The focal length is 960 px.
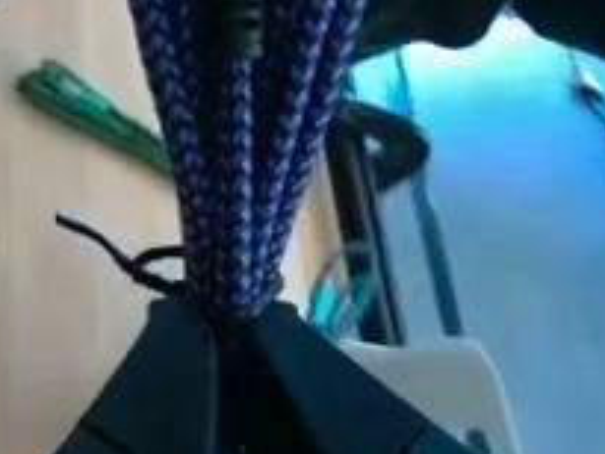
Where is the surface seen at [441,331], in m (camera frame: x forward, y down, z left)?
(2.161, 0.224, -0.290)

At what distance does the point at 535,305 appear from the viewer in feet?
8.14

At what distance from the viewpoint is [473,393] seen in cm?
50.8

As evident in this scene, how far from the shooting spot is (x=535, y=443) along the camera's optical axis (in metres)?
2.25

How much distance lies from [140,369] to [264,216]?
0.02 metres

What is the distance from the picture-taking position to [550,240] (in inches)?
105.59

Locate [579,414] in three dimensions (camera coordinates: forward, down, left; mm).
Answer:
(2419, 439, -641)

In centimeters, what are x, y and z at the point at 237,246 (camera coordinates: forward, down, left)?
(10.1, 0.2, 0.7)

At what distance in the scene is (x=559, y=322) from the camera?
2519 millimetres

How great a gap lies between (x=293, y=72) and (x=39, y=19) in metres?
0.43

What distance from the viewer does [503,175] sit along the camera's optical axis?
2.66 m

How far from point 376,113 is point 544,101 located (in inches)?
99.26

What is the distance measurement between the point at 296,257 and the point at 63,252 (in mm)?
163

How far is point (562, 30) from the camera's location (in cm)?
19.3

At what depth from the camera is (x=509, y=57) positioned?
2993 mm

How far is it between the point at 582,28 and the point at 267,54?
0.11 metres

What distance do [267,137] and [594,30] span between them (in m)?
0.11

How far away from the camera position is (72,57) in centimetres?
50.4

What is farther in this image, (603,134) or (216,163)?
(603,134)
